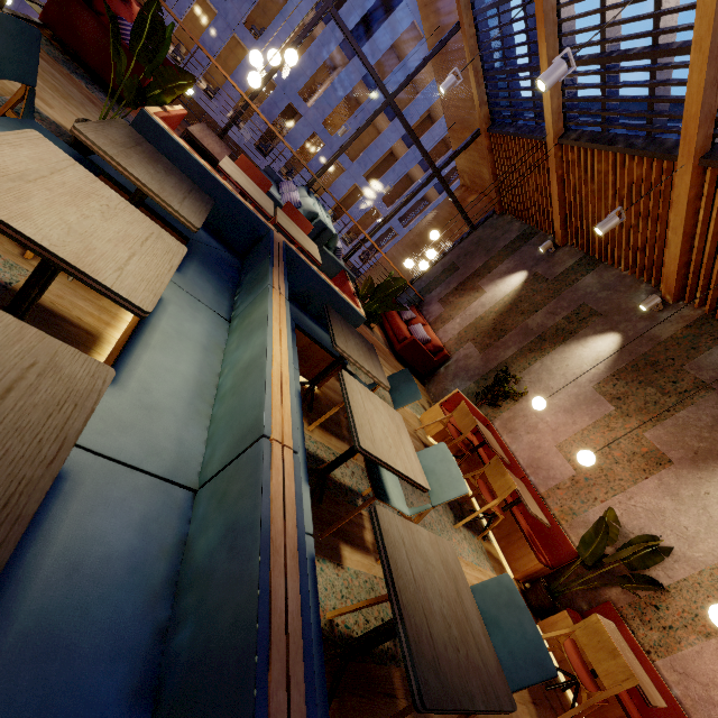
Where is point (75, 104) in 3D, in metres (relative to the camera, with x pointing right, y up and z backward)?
(-2.82, 2.53, -3.58)

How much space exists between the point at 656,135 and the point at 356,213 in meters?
22.6

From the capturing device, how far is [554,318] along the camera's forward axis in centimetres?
682

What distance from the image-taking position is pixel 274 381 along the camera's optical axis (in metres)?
1.45

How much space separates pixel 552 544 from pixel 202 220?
5465 mm

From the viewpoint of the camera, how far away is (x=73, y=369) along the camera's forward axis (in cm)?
84

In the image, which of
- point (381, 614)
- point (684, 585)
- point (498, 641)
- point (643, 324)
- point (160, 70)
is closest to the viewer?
point (498, 641)

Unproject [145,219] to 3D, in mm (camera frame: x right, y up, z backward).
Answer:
(-924, 604, -1552)

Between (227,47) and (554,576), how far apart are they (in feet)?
110

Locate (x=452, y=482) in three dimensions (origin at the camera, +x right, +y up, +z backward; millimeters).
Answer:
(647, -857, -2480)

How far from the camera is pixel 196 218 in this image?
2.01m

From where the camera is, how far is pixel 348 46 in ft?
68.0

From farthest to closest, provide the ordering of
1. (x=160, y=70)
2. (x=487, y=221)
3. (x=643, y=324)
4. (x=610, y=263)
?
(x=487, y=221)
(x=610, y=263)
(x=643, y=324)
(x=160, y=70)

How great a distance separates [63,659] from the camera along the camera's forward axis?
0.76m

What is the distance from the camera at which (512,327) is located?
738cm

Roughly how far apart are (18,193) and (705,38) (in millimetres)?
5825

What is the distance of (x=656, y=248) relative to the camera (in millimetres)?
5473

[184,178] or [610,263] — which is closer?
[184,178]

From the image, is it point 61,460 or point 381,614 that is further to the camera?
point 381,614

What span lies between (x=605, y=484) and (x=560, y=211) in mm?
5269

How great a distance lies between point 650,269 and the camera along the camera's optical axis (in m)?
5.87

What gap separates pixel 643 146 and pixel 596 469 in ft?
14.8

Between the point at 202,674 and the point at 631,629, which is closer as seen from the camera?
the point at 202,674
